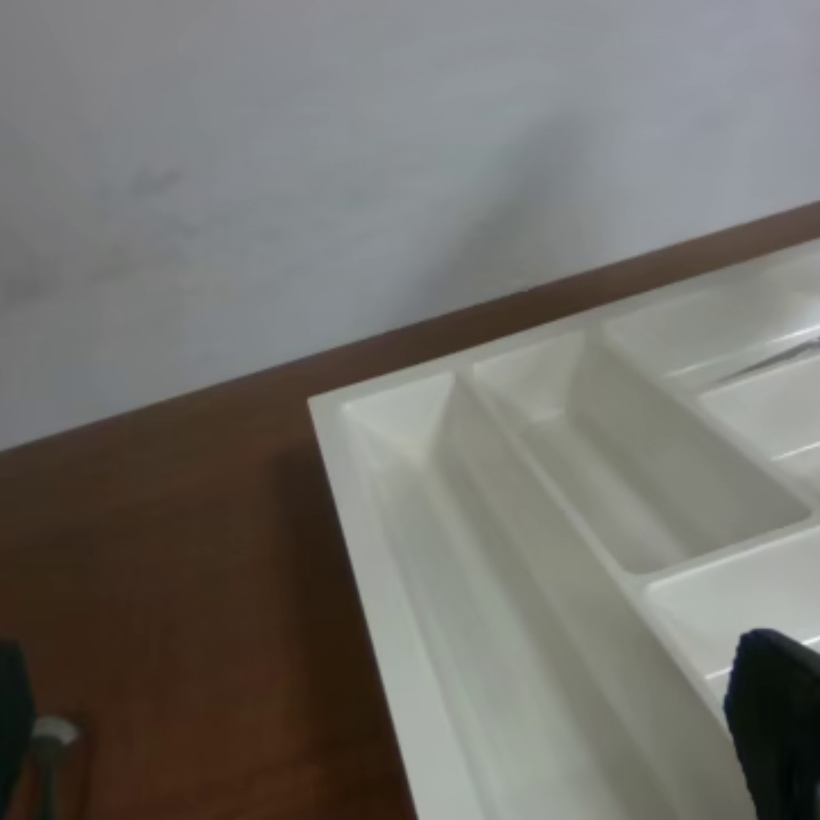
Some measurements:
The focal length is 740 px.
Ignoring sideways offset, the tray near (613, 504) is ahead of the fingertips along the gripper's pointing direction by 0.25 metres.
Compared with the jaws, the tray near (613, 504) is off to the right.
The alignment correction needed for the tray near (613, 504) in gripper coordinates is 0.12 metres to the right and 0.14 metres down.
